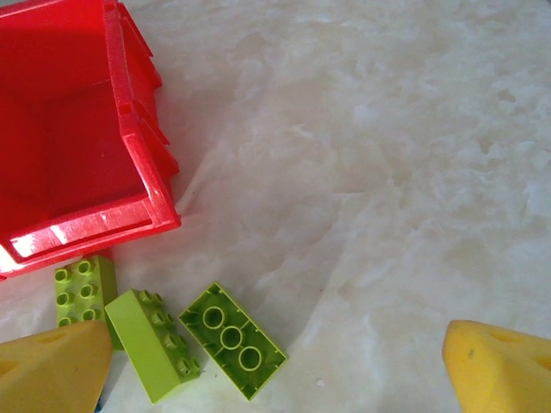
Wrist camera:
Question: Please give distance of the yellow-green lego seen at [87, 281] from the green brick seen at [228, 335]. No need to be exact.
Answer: 101 millimetres.

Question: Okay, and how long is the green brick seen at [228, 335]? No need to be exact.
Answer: 63 millimetres.

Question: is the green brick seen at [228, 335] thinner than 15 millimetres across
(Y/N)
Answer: N.

